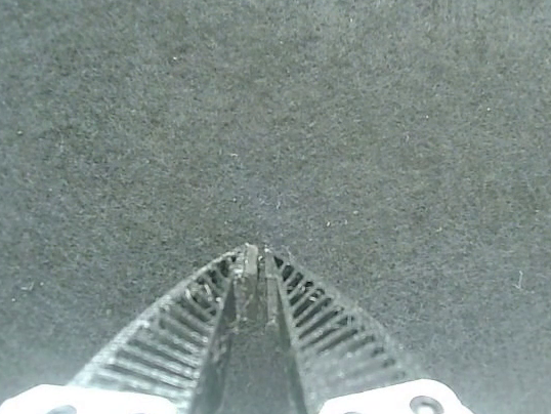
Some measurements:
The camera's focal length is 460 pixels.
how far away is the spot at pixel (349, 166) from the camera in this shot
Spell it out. fifteen centimetres
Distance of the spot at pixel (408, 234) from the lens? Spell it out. fifteen centimetres
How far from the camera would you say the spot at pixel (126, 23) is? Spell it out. fifteen centimetres
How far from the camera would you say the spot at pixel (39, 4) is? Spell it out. sixteen centimetres
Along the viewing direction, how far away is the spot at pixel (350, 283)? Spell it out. fifteen centimetres
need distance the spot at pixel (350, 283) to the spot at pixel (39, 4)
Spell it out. fourteen centimetres
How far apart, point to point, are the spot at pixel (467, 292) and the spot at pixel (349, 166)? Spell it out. five centimetres
